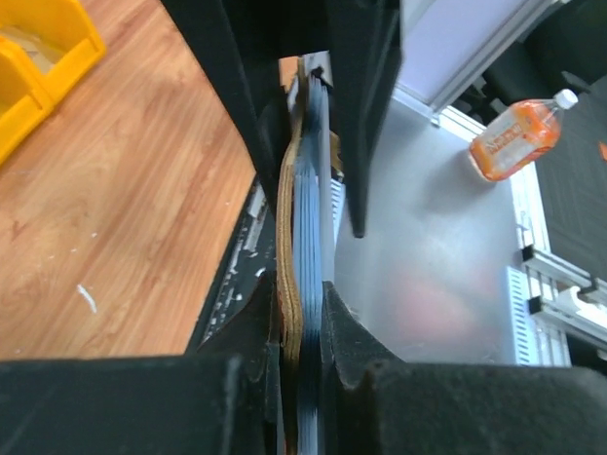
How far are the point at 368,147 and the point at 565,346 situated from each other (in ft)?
2.439

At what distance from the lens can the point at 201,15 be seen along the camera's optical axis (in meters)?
0.117

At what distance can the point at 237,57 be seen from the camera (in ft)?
0.402

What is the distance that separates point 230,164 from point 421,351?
0.367 meters

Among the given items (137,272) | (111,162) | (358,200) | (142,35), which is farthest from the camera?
(142,35)

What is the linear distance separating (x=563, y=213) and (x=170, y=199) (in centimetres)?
278.0

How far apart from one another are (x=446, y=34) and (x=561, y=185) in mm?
2507

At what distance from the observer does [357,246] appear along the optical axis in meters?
0.611

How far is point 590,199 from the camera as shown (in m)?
2.893

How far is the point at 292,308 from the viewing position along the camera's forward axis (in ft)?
0.332

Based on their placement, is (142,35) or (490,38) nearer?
(142,35)

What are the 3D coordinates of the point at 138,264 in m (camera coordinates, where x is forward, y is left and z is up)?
(0.460, 0.180, -0.041)

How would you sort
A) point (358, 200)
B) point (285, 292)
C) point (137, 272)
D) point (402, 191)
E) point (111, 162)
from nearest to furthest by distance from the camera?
point (285, 292), point (358, 200), point (137, 272), point (111, 162), point (402, 191)

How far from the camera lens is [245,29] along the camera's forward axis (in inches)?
5.01

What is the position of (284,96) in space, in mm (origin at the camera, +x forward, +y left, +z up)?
(153, 7, 47)

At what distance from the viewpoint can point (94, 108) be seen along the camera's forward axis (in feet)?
1.734

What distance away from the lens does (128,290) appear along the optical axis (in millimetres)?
441

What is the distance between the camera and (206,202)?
53.6 cm

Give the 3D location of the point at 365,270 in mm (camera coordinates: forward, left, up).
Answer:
(597, -88, -61)

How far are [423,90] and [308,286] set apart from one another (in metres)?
0.862

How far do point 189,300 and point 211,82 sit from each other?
0.374 metres

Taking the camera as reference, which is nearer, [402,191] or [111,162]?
[111,162]
